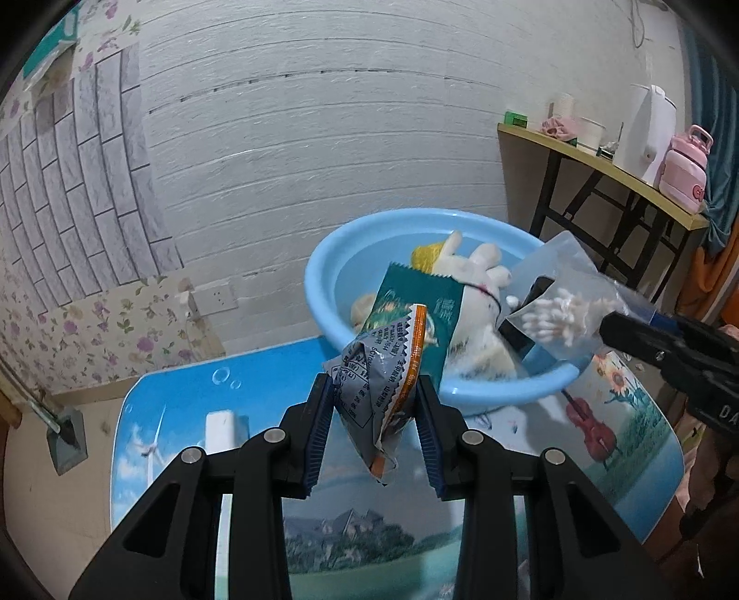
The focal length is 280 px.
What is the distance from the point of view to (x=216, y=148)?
18.02 inches

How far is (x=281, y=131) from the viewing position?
19.28 inches

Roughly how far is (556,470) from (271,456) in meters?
0.08

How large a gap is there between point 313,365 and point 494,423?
17.4cm

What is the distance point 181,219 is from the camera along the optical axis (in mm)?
519

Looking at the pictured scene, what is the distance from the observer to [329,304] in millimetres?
188

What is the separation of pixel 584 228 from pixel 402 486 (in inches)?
56.15

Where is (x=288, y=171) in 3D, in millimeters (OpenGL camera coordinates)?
(-183, 304, -555)

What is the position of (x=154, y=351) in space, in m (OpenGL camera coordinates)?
(-0.698, -0.138, -0.708)

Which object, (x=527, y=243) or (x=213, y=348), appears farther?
(x=213, y=348)

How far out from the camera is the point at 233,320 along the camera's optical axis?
2.487 feet

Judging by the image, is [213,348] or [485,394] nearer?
[485,394]

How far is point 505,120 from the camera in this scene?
23.88 inches

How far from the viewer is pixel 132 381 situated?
728 millimetres

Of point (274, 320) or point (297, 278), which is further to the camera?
point (274, 320)

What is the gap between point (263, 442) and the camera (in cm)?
7.0

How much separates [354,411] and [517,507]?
159 mm

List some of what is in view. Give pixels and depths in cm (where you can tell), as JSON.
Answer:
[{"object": "white block", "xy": [221, 426], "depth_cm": 17.3}, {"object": "yellow side table", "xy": [616, 175]}, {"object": "bag", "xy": [563, 314], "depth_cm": 12.9}, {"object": "light blue basin", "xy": [499, 387], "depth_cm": 13.3}, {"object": "outlet", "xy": [221, 297], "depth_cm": 69.1}, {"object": "green packet", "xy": [425, 300]}]
